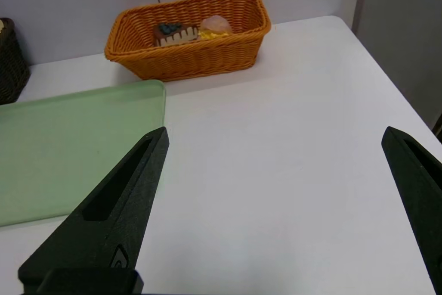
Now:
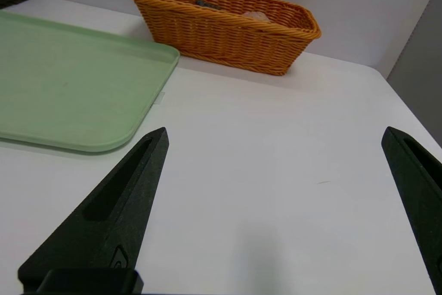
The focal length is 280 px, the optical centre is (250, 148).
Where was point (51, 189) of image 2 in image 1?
hidden
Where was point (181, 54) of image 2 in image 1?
[165, 81]
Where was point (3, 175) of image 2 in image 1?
hidden
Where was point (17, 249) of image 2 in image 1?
hidden
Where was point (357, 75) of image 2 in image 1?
[320, 32]
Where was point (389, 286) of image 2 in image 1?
[351, 227]
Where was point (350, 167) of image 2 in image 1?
[319, 141]
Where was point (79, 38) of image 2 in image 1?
[86, 101]
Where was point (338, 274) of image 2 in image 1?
[316, 229]
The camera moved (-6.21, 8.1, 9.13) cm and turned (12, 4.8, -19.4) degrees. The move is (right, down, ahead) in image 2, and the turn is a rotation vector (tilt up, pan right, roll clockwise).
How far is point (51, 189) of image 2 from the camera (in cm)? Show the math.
In image 1: hidden, so can't triangulate
Depth by eye ≈ 21.6 cm
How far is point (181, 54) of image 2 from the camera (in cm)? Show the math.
In image 1: (165, 81)
Lens distortion: small
Corrected for the turn = (165, 81) rotated by (-12, -4.8, 19.4) degrees = (160, 111)
Parallax in y = 111 − 54 = 57 px
Pixels from centre = 111 − 148 = -37 px
Depth = (focal length × move down − pixels from centre × move ahead) ÷ parallax = (280 × 8.1 − (-37) × 9.13) ÷ 57 = (2268 − (-337.81)) ÷ 57 = 2605.81 ÷ 57 = 45.7 cm
